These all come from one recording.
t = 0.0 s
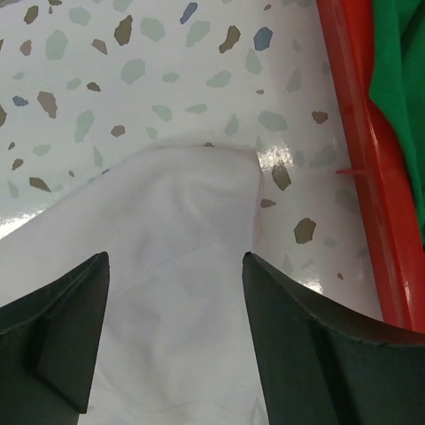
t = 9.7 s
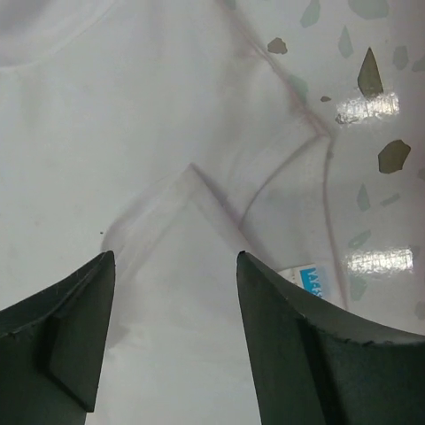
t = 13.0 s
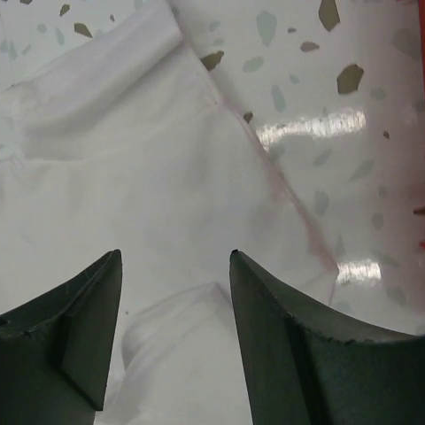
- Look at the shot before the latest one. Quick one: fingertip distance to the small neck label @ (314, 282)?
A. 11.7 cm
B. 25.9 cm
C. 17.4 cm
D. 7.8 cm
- A
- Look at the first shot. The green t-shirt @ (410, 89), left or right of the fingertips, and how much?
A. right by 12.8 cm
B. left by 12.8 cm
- A
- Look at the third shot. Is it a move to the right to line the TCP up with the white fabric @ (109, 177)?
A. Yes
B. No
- B
